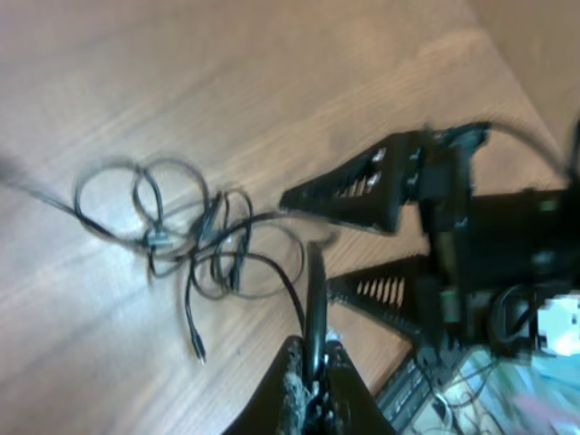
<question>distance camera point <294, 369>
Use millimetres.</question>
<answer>75 mm</answer>
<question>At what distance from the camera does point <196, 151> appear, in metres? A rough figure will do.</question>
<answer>0.51 m</answer>
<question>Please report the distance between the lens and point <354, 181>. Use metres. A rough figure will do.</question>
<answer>0.23 m</answer>
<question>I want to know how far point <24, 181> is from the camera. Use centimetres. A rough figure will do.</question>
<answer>43 cm</answer>
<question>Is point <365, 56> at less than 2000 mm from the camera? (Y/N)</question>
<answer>Y</answer>
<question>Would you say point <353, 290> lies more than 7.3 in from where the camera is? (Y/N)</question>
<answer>Y</answer>
